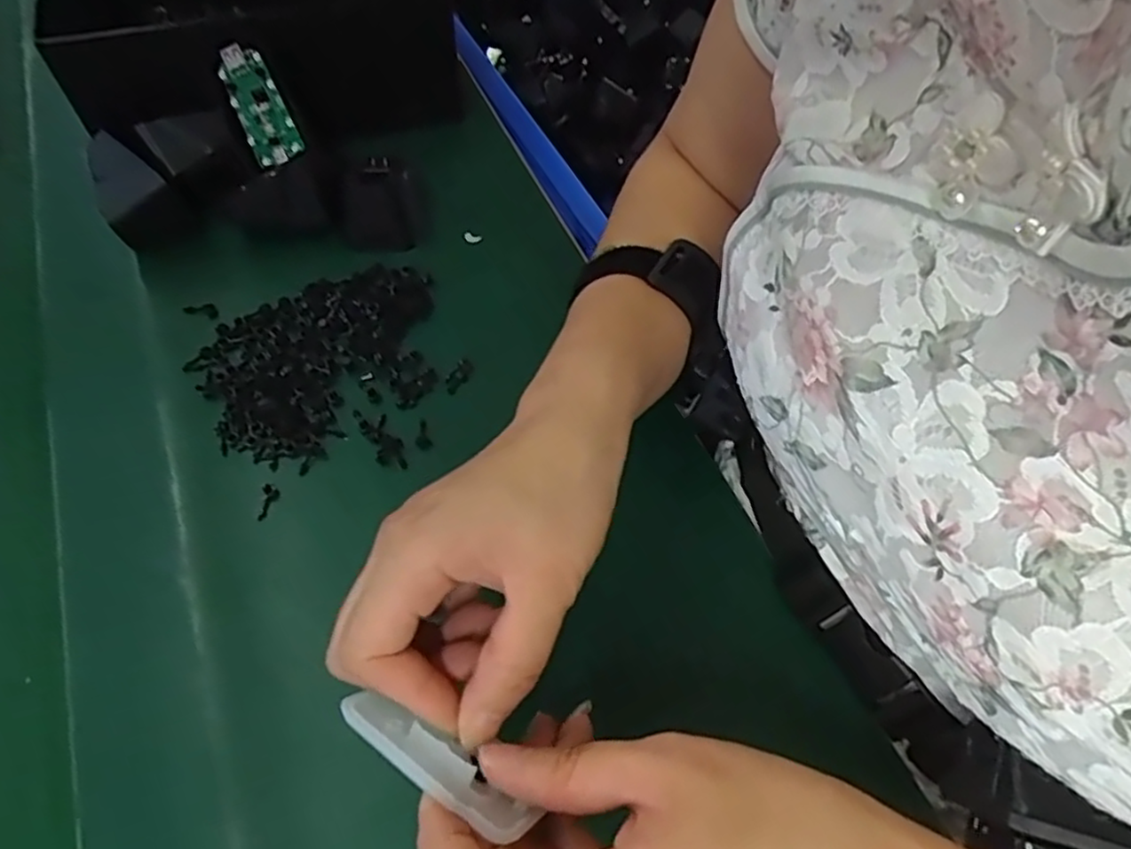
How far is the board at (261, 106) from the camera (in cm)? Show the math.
Edges: (229, 45), (287, 162)
Actual size ≈ 7.9 cm
Apparent size = √((287 - 229)² + (162 - 45)²) = 131 px
Focal length ≈ 710 px
Distance = focal length × actual size / apparent size = 710 × 7.9 / 131 = 42.8 cm
